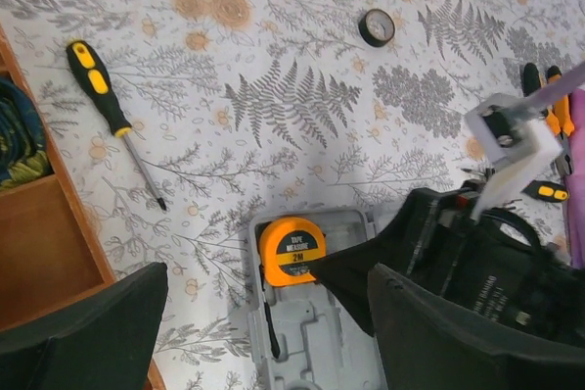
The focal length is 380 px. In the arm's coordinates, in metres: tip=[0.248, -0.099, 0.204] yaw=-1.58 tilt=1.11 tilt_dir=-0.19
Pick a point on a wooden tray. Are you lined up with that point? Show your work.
Wooden tray: pixel (32, 258)
Spot straight below the gripper: (193, 287)
Error right in the picture ~ -0.123 m
Error up in the picture ~ 0.020 m
Picture right, in the arm's axes = (cos(yaw), sin(yaw)) = (cos(-1.58), sin(-1.58)) = (-0.009, -1.000)
Picture up, in the arm's axes = (-sin(yaw), cos(yaw)) = (1.000, -0.009)
Move = error right * picture right + error up * picture up = -0.123 * (-0.009, -1.000) + 0.020 * (1.000, -0.009) = (0.021, 0.123) m
New position = tip + move = (0.248, -0.099) + (0.021, 0.123) = (0.269, 0.024) m
Length of the move = sqrt(0.021**2 + 0.123**2) = 0.125 m
Lined up (within 0.02 m)? 0.125 >= 0.02, so no
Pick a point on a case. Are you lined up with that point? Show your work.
Case: pixel (326, 382)
Spot straight below the gripper: (193, 287)
Error right in the picture ~ 0.121 m
Error up in the picture ~ -0.084 m
Picture right, in the arm's axes = (cos(yaw), sin(yaw)) = (cos(-1.58), sin(-1.58)) = (-0.009, -1.000)
Picture up, in the arm's axes = (-sin(yaw), cos(yaw)) = (1.000, -0.009)
Move = error right * picture right + error up * picture up = 0.121 * (-0.009, -1.000) + (-0.084) * (1.000, -0.009) = (-0.085, -0.120) m
New position = tip + move = (0.248, -0.099) + (-0.085, -0.120) = (0.163, -0.219) m
Length of the move = sqrt((-0.085)**2 + (-0.120)**2) = 0.147 m
Lined up (within 0.02 m)? 0.147 >= 0.02, so no
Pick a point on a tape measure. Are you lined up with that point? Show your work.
Tape measure: pixel (291, 242)
Spot straight below the gripper: (193, 287)
Error right in the picture ~ 0.076 m
Error up in the picture ~ 0.038 m
Picture right, in the arm's axes = (cos(yaw), sin(yaw)) = (cos(-1.58), sin(-1.58)) = (-0.009, -1.000)
Picture up, in the arm's axes = (-sin(yaw), cos(yaw)) = (1.000, -0.009)
Move = error right * picture right + error up * picture up = 0.076 * (-0.009, -1.000) + 0.038 * (1.000, -0.009) = (0.037, -0.076) m
New position = tip + move = (0.248, -0.099) + (0.037, -0.076) = (0.285, -0.175) m
Length of the move = sqrt(0.037**2 + (-0.076)**2) = 0.085 m
Lined up (within 0.02 m)? 0.085 >= 0.02, so no
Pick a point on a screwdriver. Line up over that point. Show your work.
Screwdriver: pixel (89, 71)
Spot straight below the gripper: (193, 287)
Error right in the picture ~ -0.096 m
Error up in the picture ~ 0.170 m
Picture right, in the arm's axes = (cos(yaw), sin(yaw)) = (cos(-1.58), sin(-1.58)) = (-0.009, -1.000)
Picture up, in the arm's axes = (-sin(yaw), cos(yaw)) = (1.000, -0.009)
Move = error right * picture right + error up * picture up = -0.096 * (-0.009, -1.000) + 0.170 * (1.000, -0.009) = (0.171, 0.094) m
New position = tip + move = (0.248, -0.099) + (0.171, 0.094) = (0.419, -0.005) m
Length of the move = sqrt(0.171**2 + 0.094**2) = 0.195 m
Lined up before the move (within 0.02 m)? 0.195 >= 0.02, so no
